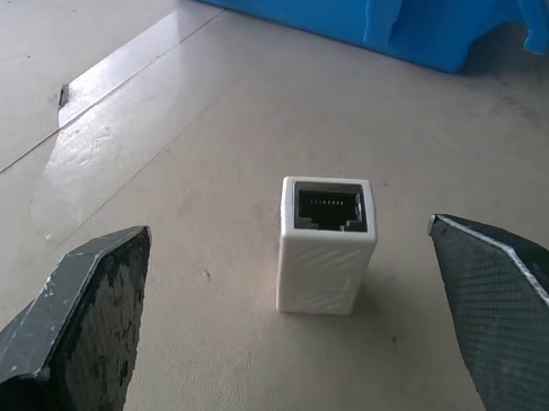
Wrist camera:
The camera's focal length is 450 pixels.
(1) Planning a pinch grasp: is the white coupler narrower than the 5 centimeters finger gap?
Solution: yes
